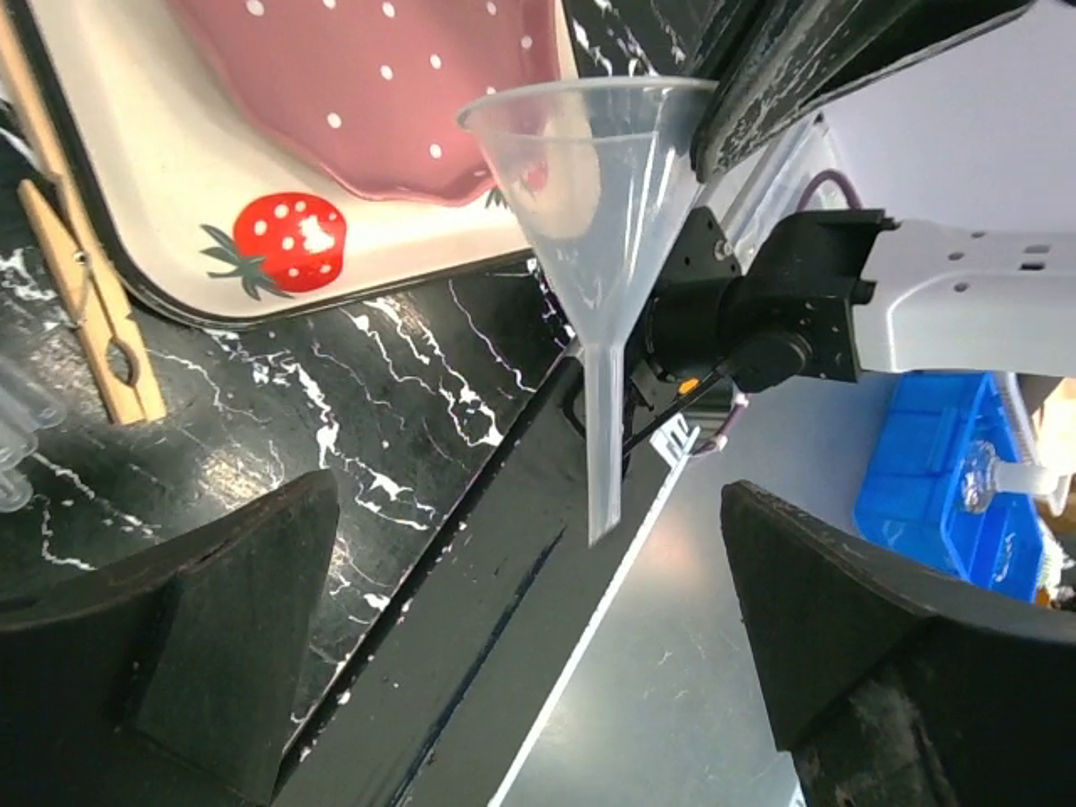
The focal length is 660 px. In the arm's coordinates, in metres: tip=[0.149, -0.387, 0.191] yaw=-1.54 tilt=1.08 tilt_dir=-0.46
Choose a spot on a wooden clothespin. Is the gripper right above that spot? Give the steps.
Wooden clothespin: at (91, 290)
Going straight down, the gripper lands at: (263, 459)
Gap right in the picture ≈ -0.067 m
Gap up in the picture ≈ 0.062 m
Picture right, in the arm's axes = (cos(yaw), sin(yaw)) = (cos(-1.54), sin(-1.54)) = (0.031, -1.000)
Picture up, in the arm's axes = (-sin(yaw), cos(yaw)) = (1.000, 0.031)
Move = gap right × picture right + gap up × picture up = -0.067 × (0.031, -1.000) + 0.062 × (1.000, 0.031) = (0.060, 0.069) m
Goal = tip + move = (0.149, -0.387) + (0.060, 0.069) = (0.209, -0.318) m
Length of the move = √(0.060² + 0.069²) = 0.091 m
Lined up (within 0.02 m)? 0.091 ≥ 0.02, so no
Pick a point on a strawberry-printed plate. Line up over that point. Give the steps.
Strawberry-printed plate: at (232, 219)
Going straight down, the gripper lands at: (263, 459)
Gap right in the picture ≈ -0.018 m
Gap up in the picture ≈ 0.100 m
Picture right, in the arm's axes = (cos(yaw), sin(yaw)) = (cos(-1.54), sin(-1.54)) = (0.031, -1.000)
Picture up, in the arm's axes = (-sin(yaw), cos(yaw)) = (1.000, 0.031)
Move = gap right × picture right + gap up × picture up = -0.018 × (0.031, -1.000) + 0.100 × (1.000, 0.031) = (0.099, 0.021) m
Goal = tip + move = (0.149, -0.387) + (0.099, 0.021) = (0.248, -0.366) m
Length of the move = √(0.099² + 0.021²) = 0.101 m
Lined up already (within 0.02 m)? 0.101 ≥ 0.02, so no
